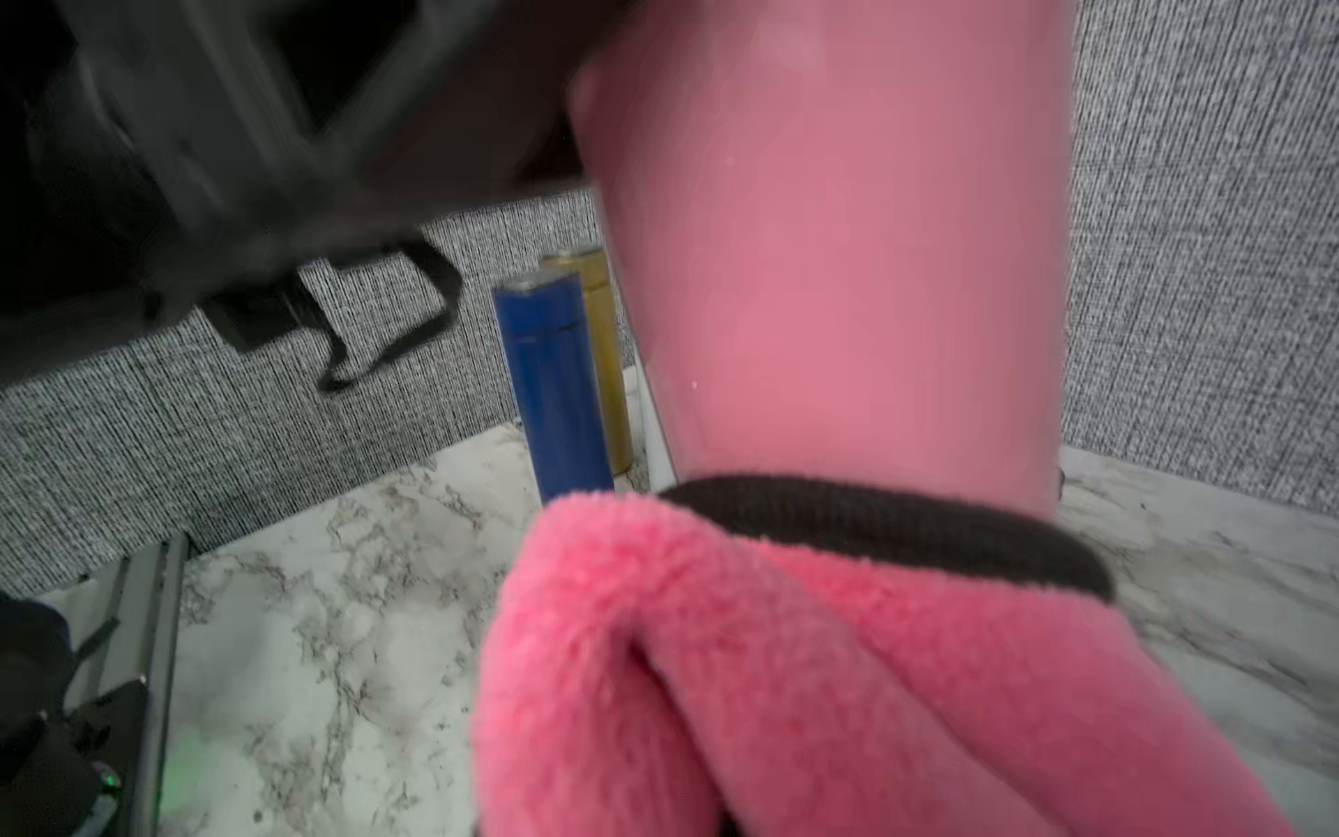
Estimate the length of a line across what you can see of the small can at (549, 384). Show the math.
True span ≈ 5.9 cm
Opposite edges: (514, 392), (594, 376)
Span in the image = sqrt((594 - 514)^2 + (392 - 376)^2) = 82 px
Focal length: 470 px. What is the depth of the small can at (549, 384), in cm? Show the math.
Depth = focal length * true span / span in the image = 470 * 5.9 / 82 = 33.8 cm
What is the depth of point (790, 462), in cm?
6.8
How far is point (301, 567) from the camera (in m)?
0.449
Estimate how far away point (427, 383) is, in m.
0.614
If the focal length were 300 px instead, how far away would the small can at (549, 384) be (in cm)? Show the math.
Depth = focal length * true span / span in the image = 300 * 5.9 / 82 = 21.6 cm
